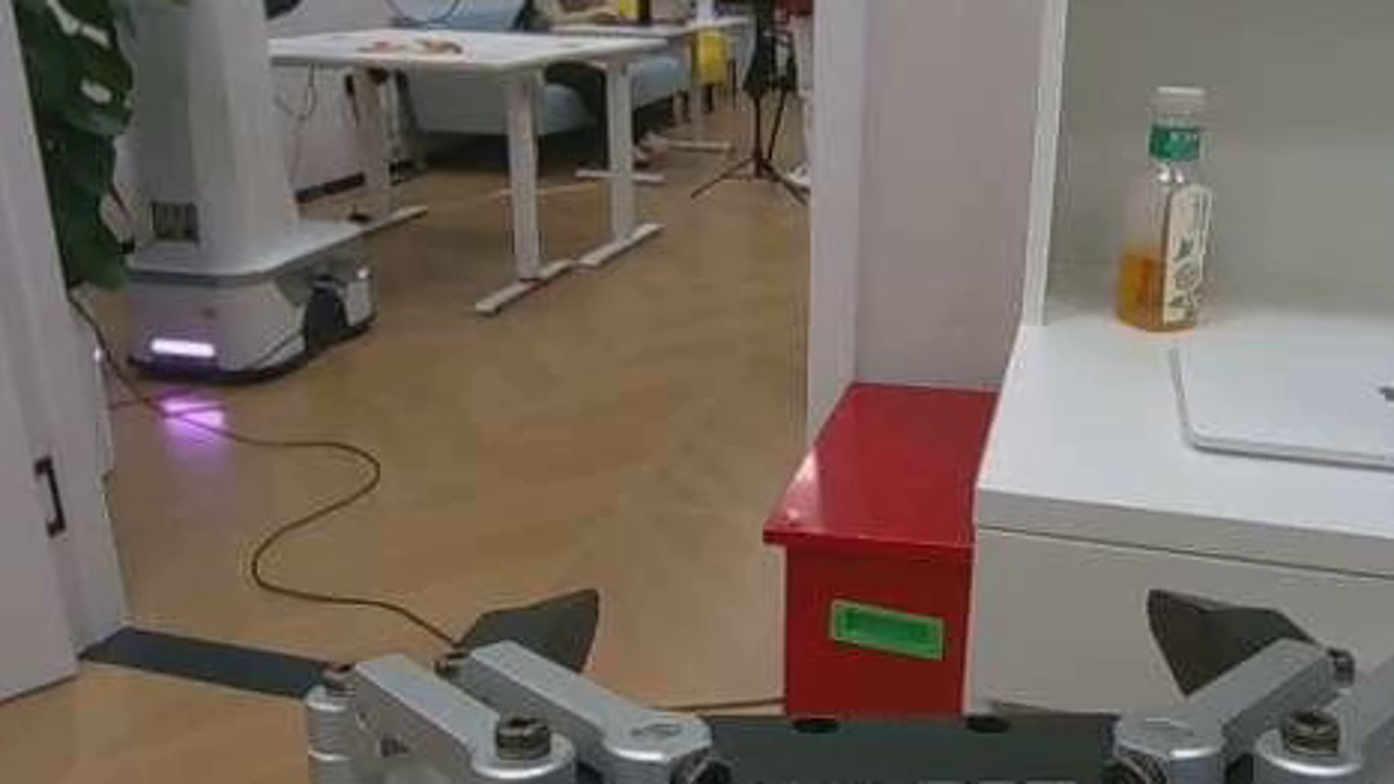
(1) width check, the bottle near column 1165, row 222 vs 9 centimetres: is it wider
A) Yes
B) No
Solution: B
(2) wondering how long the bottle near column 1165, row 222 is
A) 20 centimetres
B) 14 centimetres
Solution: A
